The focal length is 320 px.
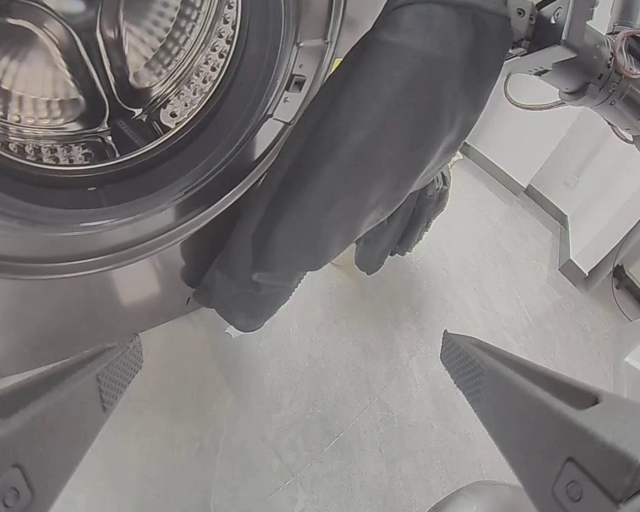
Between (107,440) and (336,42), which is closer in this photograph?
(336,42)

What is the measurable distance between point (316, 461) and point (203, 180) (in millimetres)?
499

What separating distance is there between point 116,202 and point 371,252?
0.554 meters

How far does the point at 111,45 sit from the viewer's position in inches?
13.90

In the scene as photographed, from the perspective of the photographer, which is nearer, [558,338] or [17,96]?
[17,96]

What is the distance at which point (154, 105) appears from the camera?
1.634ft

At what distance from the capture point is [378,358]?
0.732m

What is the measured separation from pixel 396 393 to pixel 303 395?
21.6cm

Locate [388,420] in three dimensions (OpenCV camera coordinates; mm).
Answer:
(142, 338, 639)

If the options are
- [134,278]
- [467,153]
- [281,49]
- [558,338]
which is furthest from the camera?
[467,153]

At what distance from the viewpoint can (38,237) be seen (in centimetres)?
23.2

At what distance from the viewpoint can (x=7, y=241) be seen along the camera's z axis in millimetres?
210

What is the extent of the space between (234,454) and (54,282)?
37.6cm

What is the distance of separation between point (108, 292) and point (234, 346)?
0.288 metres

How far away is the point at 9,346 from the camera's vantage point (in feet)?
0.987

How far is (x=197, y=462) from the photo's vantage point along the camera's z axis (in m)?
0.443

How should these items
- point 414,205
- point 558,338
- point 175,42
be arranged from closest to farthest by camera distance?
point 175,42, point 414,205, point 558,338

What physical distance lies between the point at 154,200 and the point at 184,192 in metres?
0.035

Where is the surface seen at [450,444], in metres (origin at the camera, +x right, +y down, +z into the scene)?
(0.285, 0.420, 0.652)

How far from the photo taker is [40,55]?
0.291 meters

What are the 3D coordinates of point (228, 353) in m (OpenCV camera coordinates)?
(-0.165, 0.186, 0.584)

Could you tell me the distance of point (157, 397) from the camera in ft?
1.551

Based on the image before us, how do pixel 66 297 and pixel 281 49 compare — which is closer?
pixel 281 49
